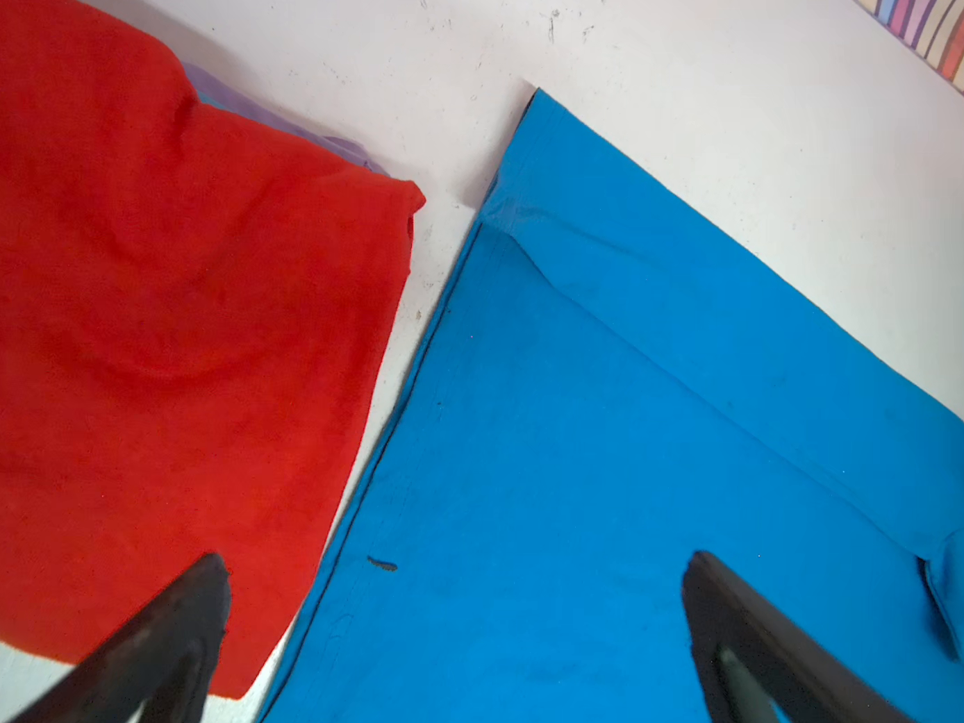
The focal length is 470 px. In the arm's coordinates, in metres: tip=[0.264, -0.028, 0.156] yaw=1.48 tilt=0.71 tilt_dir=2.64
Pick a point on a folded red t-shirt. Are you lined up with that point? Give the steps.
Folded red t-shirt: at (36, 305)
Going straight down, the gripper lands at: (352, 480)
Offset right in the picture: about -0.108 m
Offset up in the picture: about 0.063 m
Picture right, in the arm's axes = (cos(yaw), sin(yaw)) = (cos(1.48), sin(1.48)) = (0.091, 0.996)
Picture up, in the arm's axes = (-sin(yaw), cos(yaw)) = (-0.996, 0.091)
Move = offset right * picture right + offset up * picture up = -0.108 * (0.091, 0.996) + 0.063 * (-0.996, 0.091) = (-0.073, -0.102) m
New position = tip + move = (0.264, -0.028) + (-0.073, -0.102) = (0.191, -0.130) m
Length of the move = sqrt((-0.073)^2 + (-0.102)^2) = 0.125 m
Lined up (within 0.02 m)? 0.125 >= 0.02, so no
